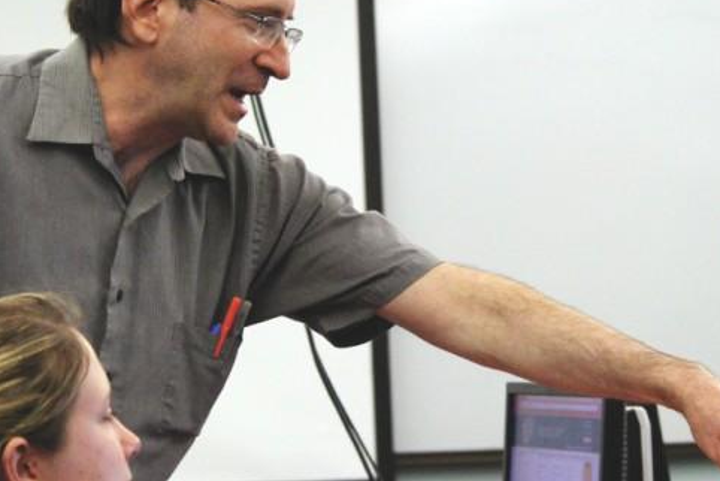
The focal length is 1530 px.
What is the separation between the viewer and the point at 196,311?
2028 mm

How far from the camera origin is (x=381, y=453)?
3.79 m

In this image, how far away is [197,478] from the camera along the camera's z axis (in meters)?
3.70

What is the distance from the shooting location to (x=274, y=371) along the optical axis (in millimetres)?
3767

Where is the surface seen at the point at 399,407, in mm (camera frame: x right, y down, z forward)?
(101, 424, 3889)

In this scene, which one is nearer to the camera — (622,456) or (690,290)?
(622,456)

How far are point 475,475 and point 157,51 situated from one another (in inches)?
86.1

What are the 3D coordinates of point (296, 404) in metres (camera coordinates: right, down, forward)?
(-0.16, 0.40, 3.76)

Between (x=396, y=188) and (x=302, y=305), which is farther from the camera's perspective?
(x=396, y=188)

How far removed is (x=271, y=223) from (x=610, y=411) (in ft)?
1.77

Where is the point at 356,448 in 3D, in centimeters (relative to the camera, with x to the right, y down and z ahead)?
(-1, 51, 373)

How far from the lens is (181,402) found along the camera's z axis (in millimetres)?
1993

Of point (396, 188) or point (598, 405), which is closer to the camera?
point (598, 405)

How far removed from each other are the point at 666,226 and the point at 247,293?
2.13m

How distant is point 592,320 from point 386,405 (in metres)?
1.88

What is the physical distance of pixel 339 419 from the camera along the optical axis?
3775 mm

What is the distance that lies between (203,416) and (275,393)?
173 centimetres

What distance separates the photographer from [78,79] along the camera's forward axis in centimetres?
194

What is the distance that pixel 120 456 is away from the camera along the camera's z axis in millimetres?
1409

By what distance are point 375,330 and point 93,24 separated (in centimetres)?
57

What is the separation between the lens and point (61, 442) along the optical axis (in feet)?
4.43
